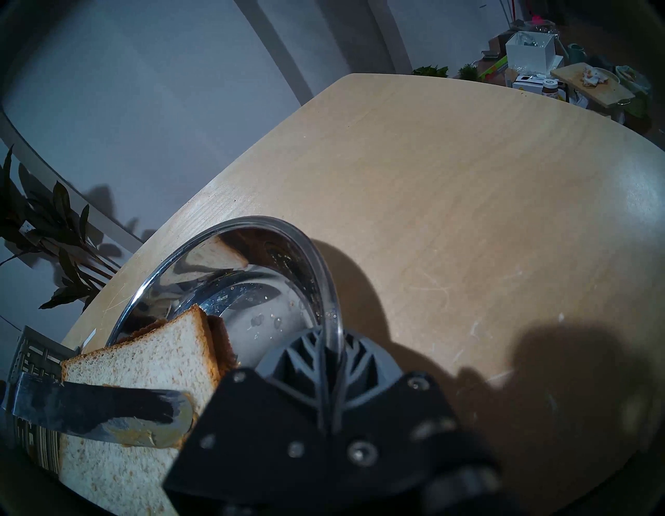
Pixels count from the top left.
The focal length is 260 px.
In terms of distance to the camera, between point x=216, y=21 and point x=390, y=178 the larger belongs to point x=216, y=21.
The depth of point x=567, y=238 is 10.3 centimetres.
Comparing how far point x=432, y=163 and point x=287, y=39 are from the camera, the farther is point x=287, y=39.
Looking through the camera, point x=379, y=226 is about 16.1 centimetres away.
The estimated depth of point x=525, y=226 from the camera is 11.6 centimetres.
